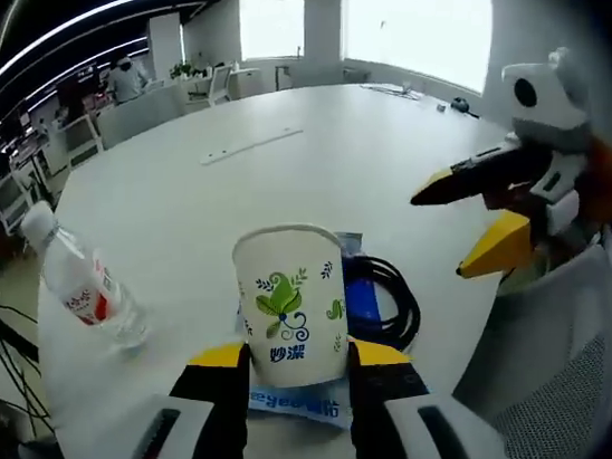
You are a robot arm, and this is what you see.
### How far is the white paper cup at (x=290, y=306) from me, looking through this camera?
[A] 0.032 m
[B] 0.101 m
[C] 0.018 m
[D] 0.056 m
[B] 0.101 m

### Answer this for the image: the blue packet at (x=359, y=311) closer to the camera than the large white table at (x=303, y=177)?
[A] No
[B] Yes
[B] Yes

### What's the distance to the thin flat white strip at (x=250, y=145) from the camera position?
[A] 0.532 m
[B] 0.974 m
[A] 0.532 m

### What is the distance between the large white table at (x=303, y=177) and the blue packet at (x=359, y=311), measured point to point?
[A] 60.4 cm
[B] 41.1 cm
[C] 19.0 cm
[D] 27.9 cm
[D] 27.9 cm

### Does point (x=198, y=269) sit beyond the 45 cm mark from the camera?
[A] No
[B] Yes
[A] No

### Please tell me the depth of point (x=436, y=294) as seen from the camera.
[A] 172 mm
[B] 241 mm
[B] 241 mm

